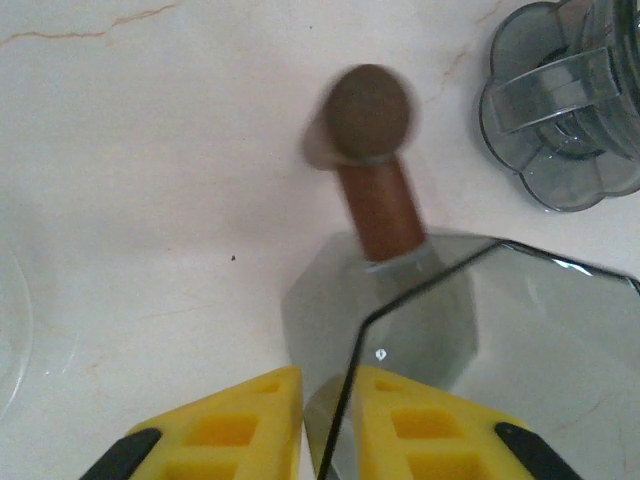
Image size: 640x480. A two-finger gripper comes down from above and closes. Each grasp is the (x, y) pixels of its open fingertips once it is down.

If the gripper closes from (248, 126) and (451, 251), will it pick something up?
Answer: Yes

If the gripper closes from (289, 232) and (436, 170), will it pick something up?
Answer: Yes

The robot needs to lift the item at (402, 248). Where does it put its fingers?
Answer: [[294, 193], [416, 163]]

